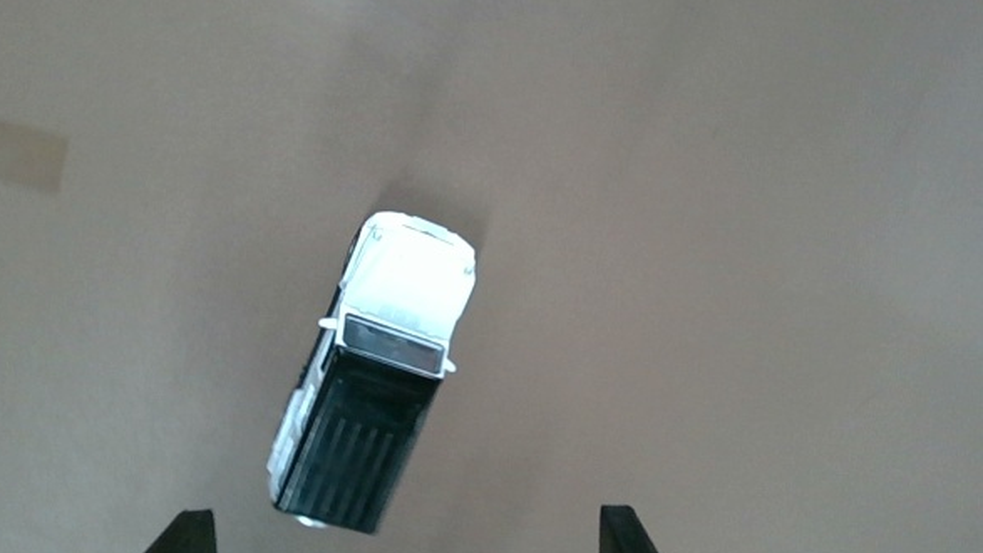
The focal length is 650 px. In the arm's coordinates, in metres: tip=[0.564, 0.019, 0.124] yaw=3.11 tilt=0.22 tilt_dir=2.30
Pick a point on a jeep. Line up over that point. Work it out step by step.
Jeep: pixel (372, 377)
Spot straight below the gripper: (388, 379)
Error right in the image ≈ -0.006 m
Error up in the image ≈ 0.002 m
Image right, in the arm's axes = (cos(yaw), sin(yaw)) = (cos(3.11), sin(3.11)) = (-1.000, 0.032)
Image up, in the arm's axes = (-sin(yaw), cos(yaw)) = (-0.032, -1.000)
Move = error right · image right + error up · image up = -0.006 · (-1.000, 0.032) + 0.002 · (-0.032, -1.000) = (0.006, -0.002) m
New position = tip + move = (0.564, 0.019) + (0.006, -0.002) = (0.570, 0.017) m
Distance to move = √(0.006² + (-0.002)²) = 0.006 m
Lined up before moving (within 0.02 m)? 0.006 < 0.02, so yes
